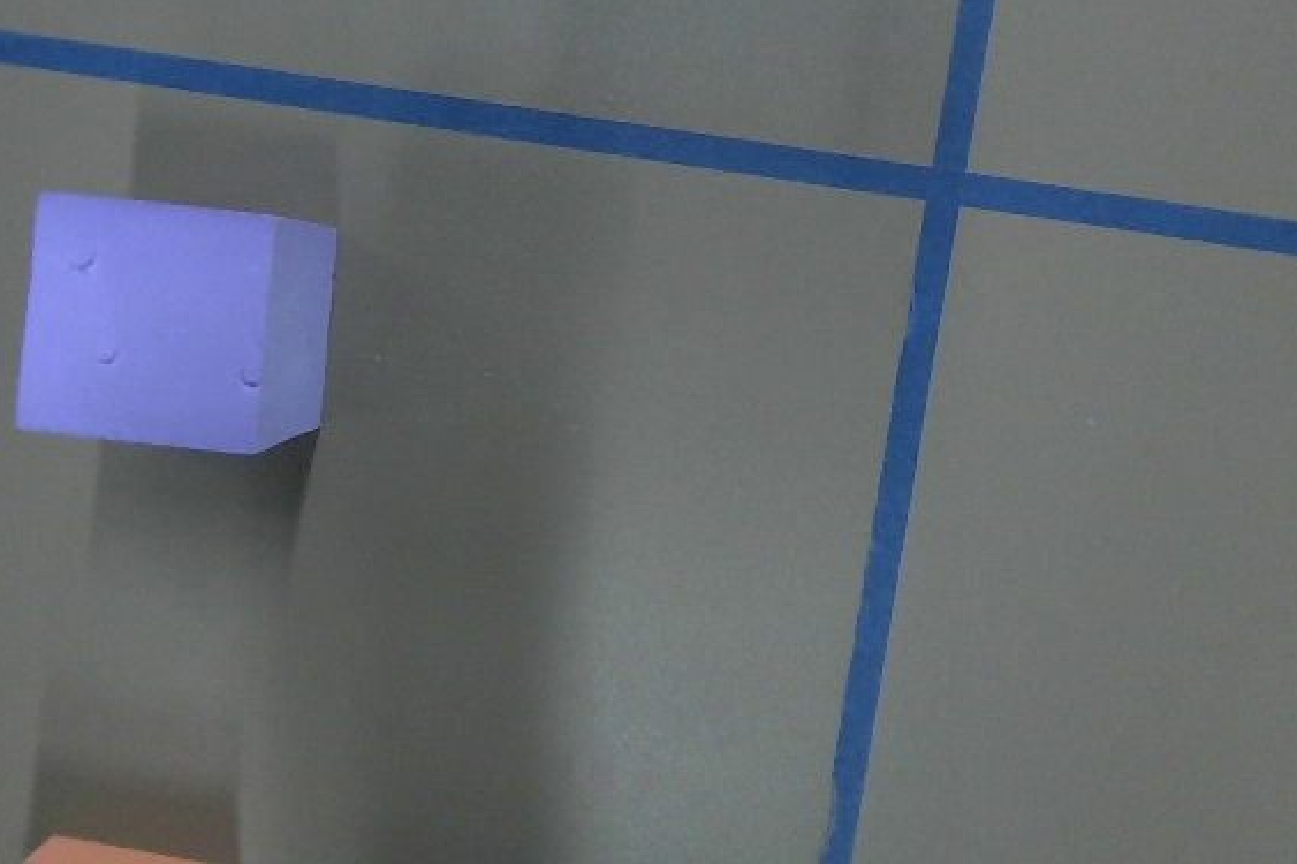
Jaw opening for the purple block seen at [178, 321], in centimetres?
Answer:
roughly 8.0 centimetres
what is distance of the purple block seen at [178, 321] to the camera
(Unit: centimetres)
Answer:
roughly 26.7 centimetres
